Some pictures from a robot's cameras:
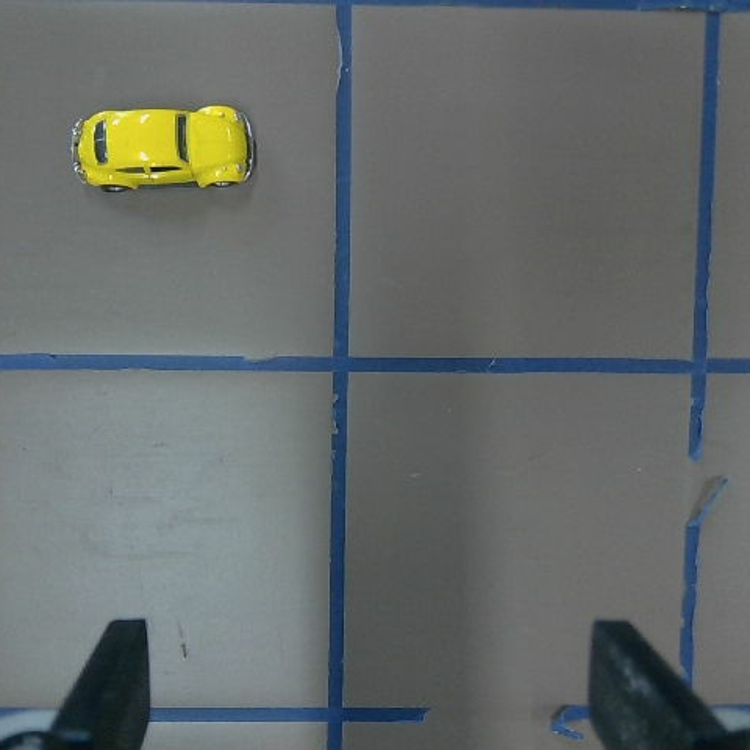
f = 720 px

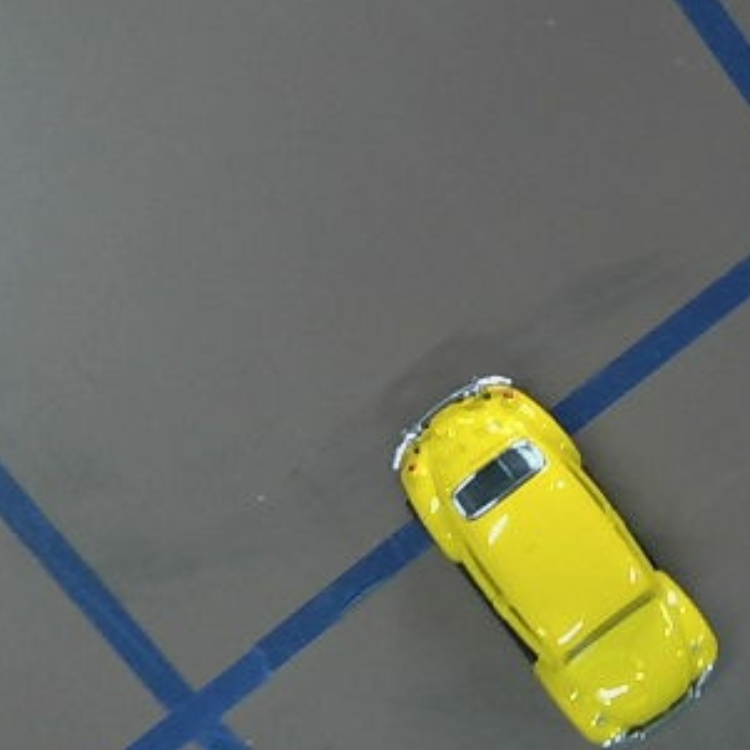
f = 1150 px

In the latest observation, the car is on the right.
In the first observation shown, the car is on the left.
